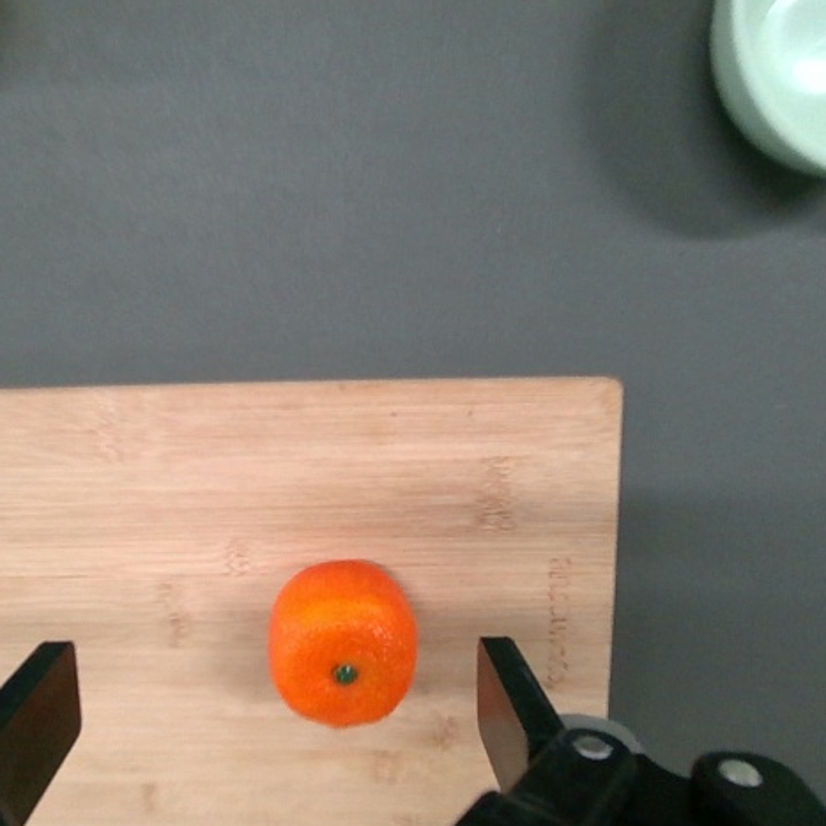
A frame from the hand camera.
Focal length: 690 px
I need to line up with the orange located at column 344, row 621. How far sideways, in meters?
0.018 m to the right.
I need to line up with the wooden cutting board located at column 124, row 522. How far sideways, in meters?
0.087 m to the left.
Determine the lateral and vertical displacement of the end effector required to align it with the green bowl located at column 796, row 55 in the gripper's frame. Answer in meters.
0.212 m to the right and 0.208 m up.
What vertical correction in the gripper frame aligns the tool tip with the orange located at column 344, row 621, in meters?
0.029 m down.
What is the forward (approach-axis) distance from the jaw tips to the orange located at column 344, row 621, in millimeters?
116 mm.
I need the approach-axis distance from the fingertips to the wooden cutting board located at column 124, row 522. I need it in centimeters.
16.9 cm.
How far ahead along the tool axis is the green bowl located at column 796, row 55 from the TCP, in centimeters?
14.5 cm.
